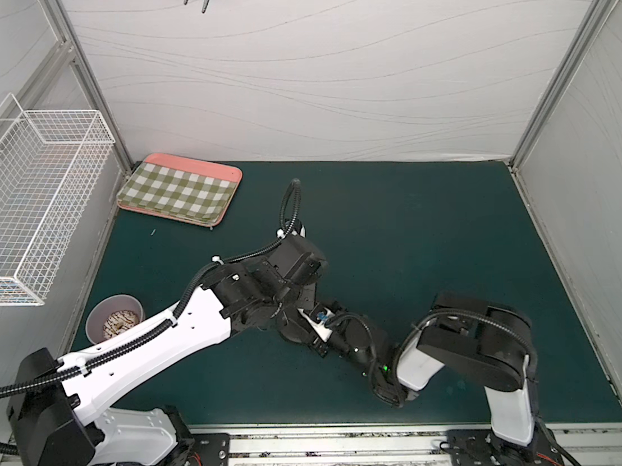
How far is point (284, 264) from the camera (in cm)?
57.0
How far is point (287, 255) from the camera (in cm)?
57.5
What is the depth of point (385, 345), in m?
0.686
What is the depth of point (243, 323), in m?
0.520
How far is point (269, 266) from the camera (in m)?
0.575
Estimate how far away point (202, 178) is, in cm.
118.8
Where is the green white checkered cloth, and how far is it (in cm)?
(166, 191), 116.2 cm
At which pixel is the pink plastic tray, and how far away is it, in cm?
(179, 164), 123.2 cm
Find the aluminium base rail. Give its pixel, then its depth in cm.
(257, 455), 76.9 cm
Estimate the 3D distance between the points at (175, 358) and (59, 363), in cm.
11.5
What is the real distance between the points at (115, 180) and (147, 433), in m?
0.834
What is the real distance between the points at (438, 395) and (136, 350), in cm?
63.7
